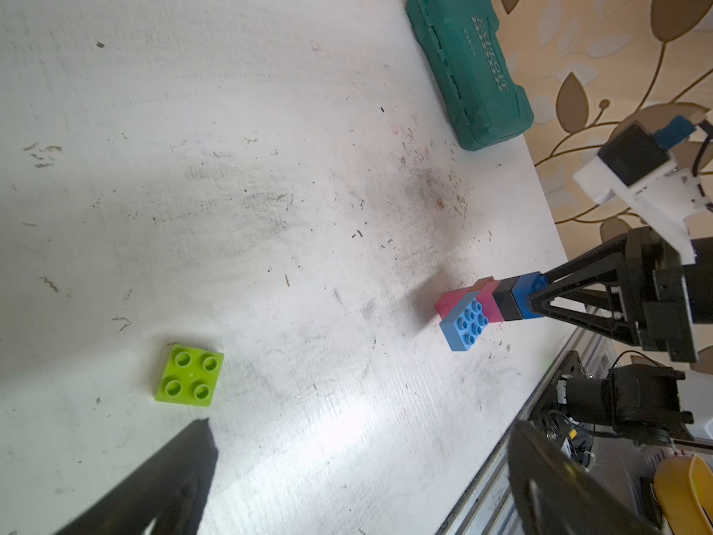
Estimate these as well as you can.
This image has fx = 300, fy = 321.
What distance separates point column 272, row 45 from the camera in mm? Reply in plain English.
It's roughly 304 mm from the lens.

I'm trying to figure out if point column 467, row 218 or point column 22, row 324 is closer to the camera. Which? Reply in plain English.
point column 22, row 324

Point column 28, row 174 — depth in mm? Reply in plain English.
It's about 182 mm away.

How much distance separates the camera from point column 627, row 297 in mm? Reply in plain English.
About 220 mm.

